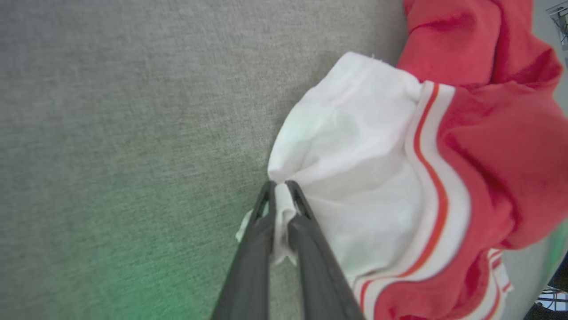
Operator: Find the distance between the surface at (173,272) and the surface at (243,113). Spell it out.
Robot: Four inches
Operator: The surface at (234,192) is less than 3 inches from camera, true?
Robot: No
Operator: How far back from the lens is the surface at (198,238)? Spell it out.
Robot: Five inches
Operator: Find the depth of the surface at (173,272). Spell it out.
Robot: Four inches
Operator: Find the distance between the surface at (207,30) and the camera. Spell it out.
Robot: Five inches
